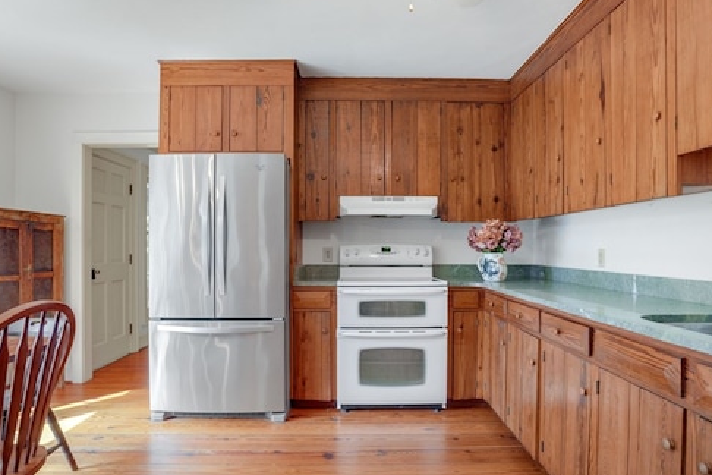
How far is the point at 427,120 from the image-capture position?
3.21m

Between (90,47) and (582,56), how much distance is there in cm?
294

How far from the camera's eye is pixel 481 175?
324cm

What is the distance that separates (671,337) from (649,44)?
1.26m

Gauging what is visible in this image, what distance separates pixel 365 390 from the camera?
9.34 feet

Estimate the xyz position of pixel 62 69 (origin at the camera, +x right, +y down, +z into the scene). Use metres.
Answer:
(-2.11, -1.21, 3.10)

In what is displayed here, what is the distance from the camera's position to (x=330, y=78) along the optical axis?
125 inches

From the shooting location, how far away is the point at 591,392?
1.57 meters

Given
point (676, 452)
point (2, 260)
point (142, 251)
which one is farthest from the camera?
point (142, 251)

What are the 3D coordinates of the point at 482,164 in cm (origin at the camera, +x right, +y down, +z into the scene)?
(96, -55, 324)

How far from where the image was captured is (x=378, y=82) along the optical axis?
3178mm

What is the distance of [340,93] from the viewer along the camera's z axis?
10.5 ft

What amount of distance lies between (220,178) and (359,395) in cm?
170

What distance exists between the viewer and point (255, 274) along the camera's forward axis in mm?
2728

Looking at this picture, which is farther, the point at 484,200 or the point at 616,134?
the point at 484,200

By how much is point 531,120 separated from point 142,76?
2839 mm

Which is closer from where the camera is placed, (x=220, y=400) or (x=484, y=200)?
(x=220, y=400)

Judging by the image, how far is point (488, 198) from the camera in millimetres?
3242

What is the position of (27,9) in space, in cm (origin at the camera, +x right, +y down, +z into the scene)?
(-177, -122, 232)

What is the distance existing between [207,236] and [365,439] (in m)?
1.57

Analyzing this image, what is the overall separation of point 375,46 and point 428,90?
2.21ft

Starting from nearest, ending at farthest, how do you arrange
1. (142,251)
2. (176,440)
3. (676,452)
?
(676,452) → (176,440) → (142,251)
